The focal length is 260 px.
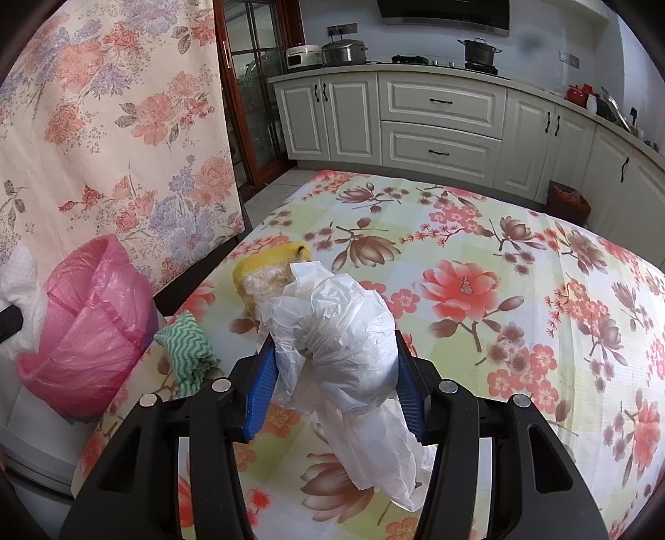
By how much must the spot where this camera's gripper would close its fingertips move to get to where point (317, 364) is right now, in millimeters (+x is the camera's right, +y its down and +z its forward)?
(-8, 0, -31)

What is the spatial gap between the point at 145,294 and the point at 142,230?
0.239 meters

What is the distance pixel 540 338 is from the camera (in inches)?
6.35

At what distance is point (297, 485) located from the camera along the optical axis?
121 mm

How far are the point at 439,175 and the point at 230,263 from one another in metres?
1.500

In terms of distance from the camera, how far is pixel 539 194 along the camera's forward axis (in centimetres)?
111.1

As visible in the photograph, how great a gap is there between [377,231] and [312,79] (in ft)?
5.191

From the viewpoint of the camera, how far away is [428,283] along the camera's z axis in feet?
0.728

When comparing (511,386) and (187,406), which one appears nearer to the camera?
(187,406)

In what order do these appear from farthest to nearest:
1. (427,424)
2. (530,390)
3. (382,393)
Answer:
(530,390)
(382,393)
(427,424)

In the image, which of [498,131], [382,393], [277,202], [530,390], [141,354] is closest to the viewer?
[382,393]

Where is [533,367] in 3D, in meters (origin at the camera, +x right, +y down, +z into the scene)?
(0.157, 0.073, 0.147)

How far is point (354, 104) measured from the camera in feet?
4.342

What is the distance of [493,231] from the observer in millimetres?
260

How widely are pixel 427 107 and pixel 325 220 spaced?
1.320 metres

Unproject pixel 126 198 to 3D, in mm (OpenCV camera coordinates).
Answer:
(-388, -143, 347)

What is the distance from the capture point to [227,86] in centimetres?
126.5

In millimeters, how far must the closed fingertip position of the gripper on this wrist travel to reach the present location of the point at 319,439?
74

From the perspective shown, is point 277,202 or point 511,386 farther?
point 277,202

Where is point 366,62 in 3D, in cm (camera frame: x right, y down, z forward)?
(22.4, -147.1, 132.0)

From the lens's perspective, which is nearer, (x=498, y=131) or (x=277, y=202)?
(x=498, y=131)

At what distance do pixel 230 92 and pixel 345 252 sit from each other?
1.741 metres

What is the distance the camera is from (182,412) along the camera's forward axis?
0.065 m

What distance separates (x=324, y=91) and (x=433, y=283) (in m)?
1.619

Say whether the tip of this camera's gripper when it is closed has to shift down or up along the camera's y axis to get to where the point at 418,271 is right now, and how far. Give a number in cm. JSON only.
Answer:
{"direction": "up", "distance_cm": 4.0}

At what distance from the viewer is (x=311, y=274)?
12.3 centimetres

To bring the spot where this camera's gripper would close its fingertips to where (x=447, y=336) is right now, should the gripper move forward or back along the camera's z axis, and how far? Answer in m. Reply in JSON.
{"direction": "forward", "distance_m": 0.054}
